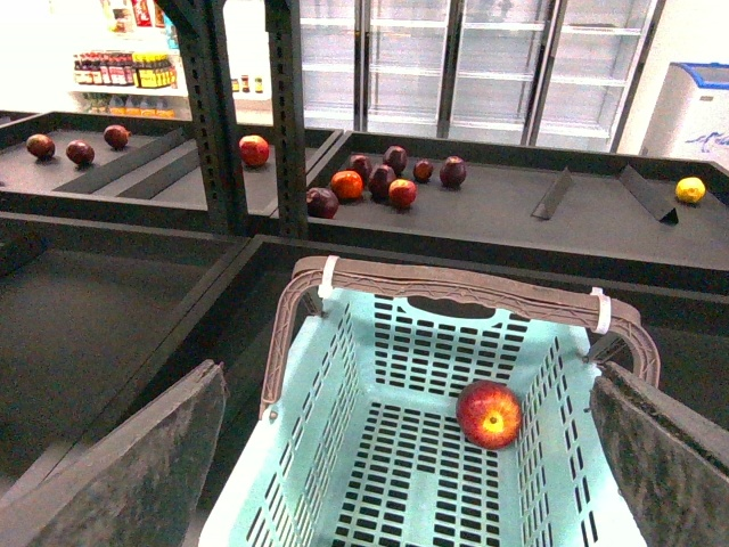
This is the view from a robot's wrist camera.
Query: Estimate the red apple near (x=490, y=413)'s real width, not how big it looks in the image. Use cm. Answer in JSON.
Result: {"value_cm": 8}
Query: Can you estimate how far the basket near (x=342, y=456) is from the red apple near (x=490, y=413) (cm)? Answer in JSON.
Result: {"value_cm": 18}
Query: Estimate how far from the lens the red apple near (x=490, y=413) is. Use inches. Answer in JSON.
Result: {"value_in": 21}
